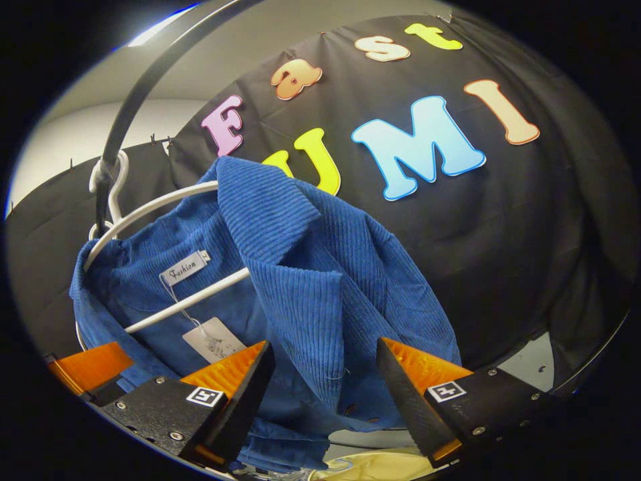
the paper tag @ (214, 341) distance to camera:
6.5 inches
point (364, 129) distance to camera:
25.1 inches
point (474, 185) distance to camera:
21.2 inches
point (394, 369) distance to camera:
4.0 inches
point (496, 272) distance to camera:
22.8 inches
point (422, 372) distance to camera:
3.3 inches
